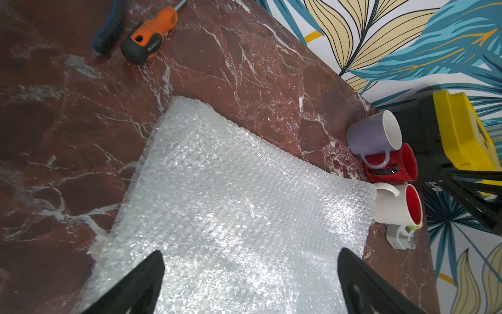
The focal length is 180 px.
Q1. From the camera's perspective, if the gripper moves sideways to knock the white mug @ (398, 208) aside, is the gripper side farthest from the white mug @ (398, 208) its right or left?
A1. Left.

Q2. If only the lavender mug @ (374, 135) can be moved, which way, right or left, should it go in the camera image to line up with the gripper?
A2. Left.

